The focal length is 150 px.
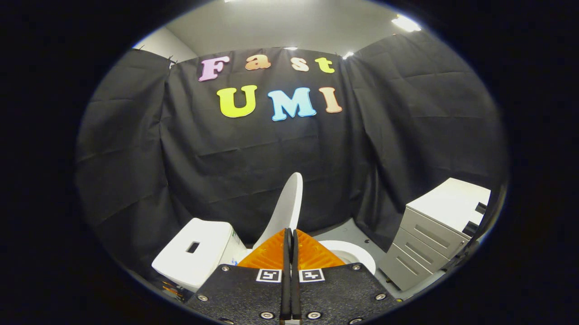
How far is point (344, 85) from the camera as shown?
3.909ft

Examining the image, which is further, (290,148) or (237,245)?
(290,148)

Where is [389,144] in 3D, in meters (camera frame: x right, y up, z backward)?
(0.772, 0.227, -1.024)

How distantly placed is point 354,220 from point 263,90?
1.593 metres

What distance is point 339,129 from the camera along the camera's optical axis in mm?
1223

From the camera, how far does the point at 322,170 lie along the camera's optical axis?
1201 millimetres

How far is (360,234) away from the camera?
1.042 m

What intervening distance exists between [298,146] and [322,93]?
0.611 meters

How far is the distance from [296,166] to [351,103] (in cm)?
87.0

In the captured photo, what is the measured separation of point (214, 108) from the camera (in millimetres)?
896

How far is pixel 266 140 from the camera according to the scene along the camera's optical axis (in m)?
1.040

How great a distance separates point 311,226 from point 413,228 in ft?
3.093

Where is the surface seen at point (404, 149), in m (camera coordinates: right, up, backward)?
(0.849, 0.167, -0.917)

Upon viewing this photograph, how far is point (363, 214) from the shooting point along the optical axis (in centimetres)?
126.4

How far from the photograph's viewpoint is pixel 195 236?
355 millimetres

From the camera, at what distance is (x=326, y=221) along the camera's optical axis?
126.7 centimetres

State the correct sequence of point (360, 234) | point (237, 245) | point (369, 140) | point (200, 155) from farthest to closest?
point (369, 140), point (360, 234), point (200, 155), point (237, 245)

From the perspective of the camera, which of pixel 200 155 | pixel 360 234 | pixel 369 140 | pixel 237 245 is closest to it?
pixel 237 245

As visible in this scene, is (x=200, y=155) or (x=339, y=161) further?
(x=339, y=161)

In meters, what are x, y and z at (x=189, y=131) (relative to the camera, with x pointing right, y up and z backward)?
(-0.756, 0.306, -0.833)

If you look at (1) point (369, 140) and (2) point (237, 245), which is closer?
(2) point (237, 245)

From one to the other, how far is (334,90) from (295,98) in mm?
430

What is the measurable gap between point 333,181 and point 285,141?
0.568 meters
